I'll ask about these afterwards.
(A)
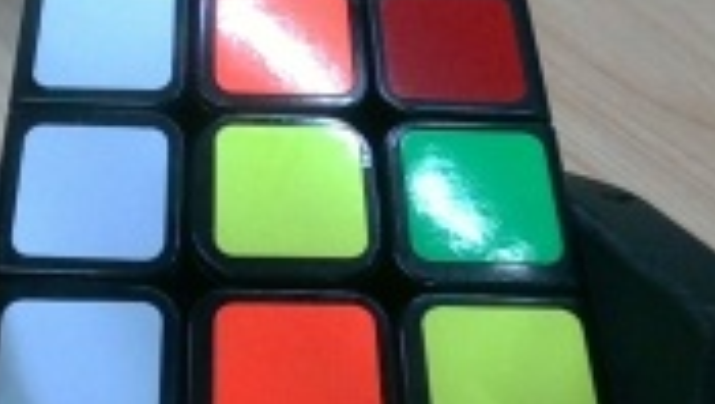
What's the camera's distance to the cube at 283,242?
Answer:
0.074 meters
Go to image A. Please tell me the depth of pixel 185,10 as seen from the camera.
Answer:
0.083 meters
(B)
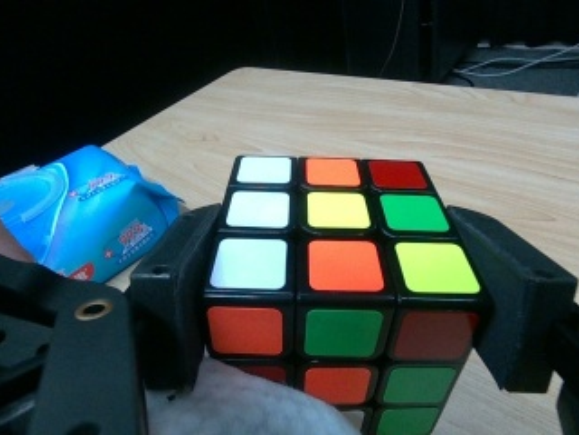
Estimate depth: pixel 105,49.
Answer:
0.872 meters
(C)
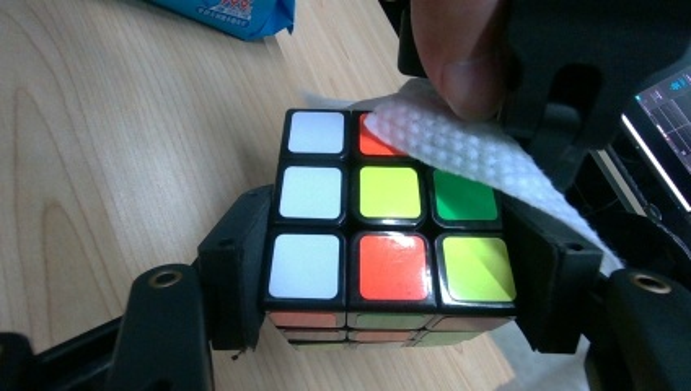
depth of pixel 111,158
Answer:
0.151 meters
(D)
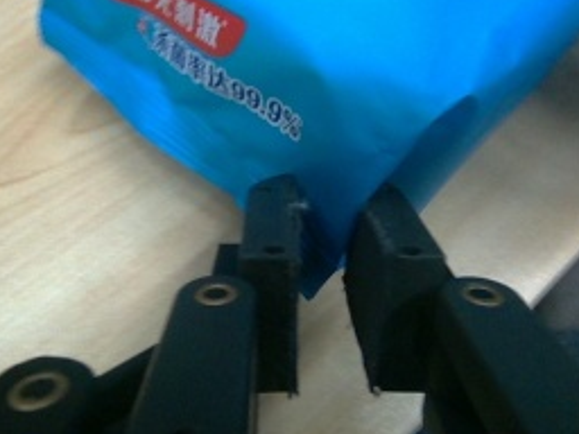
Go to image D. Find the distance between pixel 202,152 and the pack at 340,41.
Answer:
0.038 meters
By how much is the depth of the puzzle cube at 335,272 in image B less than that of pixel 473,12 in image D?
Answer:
0.023 meters
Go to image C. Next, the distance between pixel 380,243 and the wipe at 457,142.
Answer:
0.039 meters
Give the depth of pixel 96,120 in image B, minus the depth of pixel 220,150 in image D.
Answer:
0.793 meters
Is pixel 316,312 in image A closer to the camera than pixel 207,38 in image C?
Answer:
Yes
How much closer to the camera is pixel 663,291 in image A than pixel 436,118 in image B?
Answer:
0.331 meters
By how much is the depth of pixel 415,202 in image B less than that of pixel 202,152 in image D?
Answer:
0.021 meters
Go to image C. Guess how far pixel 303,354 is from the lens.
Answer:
0.174 meters
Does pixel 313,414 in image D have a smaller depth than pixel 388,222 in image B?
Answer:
No
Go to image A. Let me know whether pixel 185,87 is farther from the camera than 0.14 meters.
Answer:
No
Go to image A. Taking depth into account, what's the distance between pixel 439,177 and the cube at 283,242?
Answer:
0.015 meters
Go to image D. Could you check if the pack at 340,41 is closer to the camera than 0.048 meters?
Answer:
No
